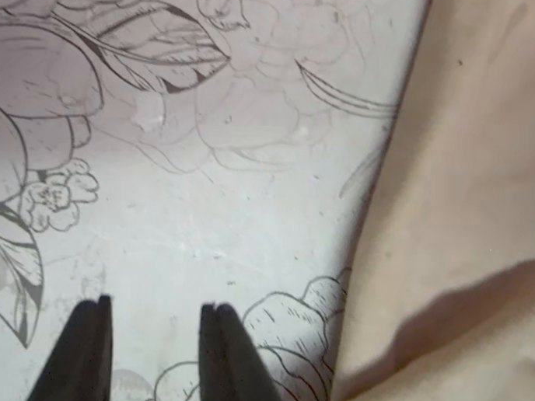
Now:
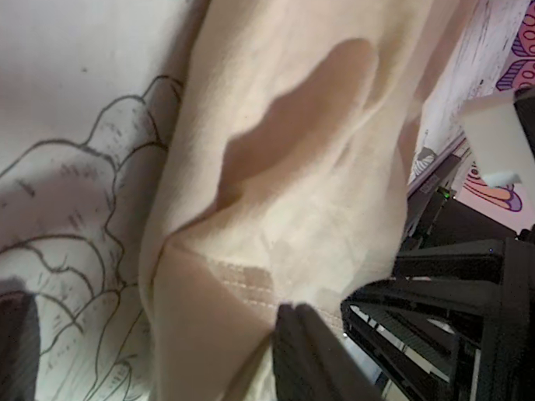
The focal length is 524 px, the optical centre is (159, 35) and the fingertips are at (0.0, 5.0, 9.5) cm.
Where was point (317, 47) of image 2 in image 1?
[491, 260]
